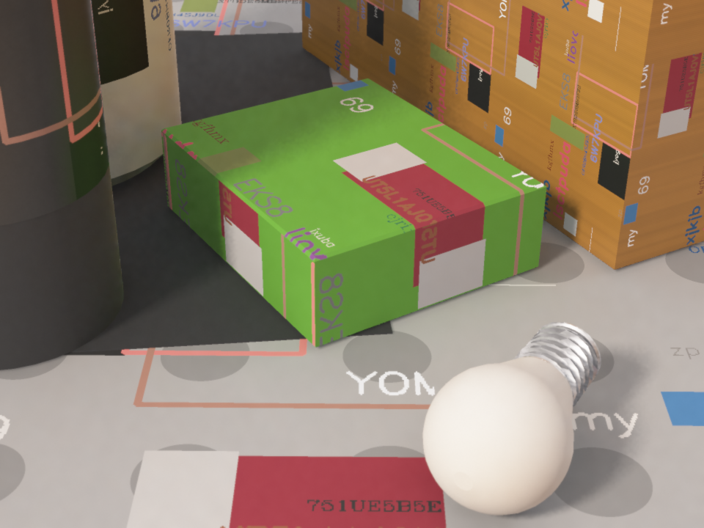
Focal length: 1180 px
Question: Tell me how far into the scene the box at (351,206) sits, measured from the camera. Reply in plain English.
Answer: 0.306 meters.

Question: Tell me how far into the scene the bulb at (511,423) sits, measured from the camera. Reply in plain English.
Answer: 0.230 meters.

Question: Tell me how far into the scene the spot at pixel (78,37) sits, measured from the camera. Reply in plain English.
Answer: 0.266 meters.

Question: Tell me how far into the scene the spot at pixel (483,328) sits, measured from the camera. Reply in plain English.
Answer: 0.307 meters.

